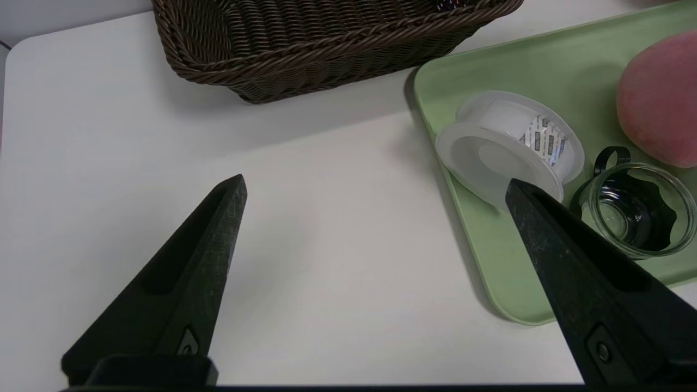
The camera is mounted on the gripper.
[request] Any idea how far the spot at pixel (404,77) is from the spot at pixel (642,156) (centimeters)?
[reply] Approximately 24.5 cm.
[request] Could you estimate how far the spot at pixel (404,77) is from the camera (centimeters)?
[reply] Approximately 37.3 cm.
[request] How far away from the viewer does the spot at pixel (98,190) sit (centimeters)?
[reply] Approximately 34.5 cm.
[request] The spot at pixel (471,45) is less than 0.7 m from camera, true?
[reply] Yes.
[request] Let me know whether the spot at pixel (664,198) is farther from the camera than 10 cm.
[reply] Yes.
